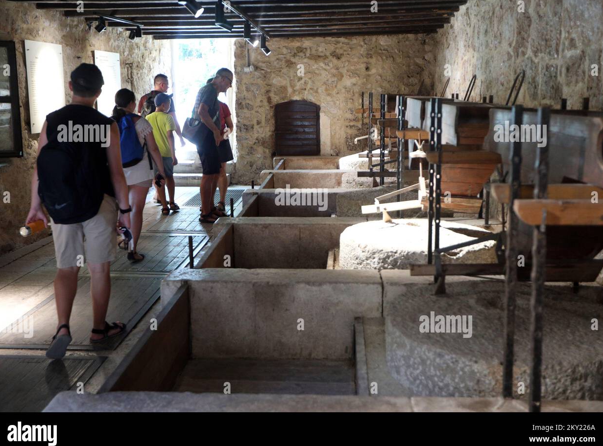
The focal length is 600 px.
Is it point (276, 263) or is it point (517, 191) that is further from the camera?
point (276, 263)

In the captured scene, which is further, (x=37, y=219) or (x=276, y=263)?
(x=276, y=263)

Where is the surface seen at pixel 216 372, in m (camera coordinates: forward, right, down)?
(3.26, -0.46, 0.81)

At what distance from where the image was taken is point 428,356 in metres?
2.41

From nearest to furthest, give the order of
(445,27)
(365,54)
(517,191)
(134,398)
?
1. (517,191)
2. (134,398)
3. (445,27)
4. (365,54)

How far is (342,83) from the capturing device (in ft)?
38.0

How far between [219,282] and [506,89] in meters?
3.06

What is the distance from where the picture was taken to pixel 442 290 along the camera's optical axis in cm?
294

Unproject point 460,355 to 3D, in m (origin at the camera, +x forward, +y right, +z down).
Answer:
(2.32, 0.61, 0.51)

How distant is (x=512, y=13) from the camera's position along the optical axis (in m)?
4.80

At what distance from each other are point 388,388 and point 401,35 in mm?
9690

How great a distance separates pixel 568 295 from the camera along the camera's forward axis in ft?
9.67

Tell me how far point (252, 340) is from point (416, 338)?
1170 mm

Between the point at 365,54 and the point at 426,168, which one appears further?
the point at 365,54

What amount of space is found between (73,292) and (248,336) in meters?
1.09

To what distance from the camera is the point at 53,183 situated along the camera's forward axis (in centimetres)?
338

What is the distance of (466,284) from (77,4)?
6.29m

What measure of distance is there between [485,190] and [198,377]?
244cm

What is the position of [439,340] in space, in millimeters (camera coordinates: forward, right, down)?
(2473, 564, 480)

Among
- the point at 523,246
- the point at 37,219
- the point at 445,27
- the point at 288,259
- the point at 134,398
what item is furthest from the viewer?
the point at 445,27

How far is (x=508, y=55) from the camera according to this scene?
193 inches

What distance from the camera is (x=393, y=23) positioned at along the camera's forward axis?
9.14 meters
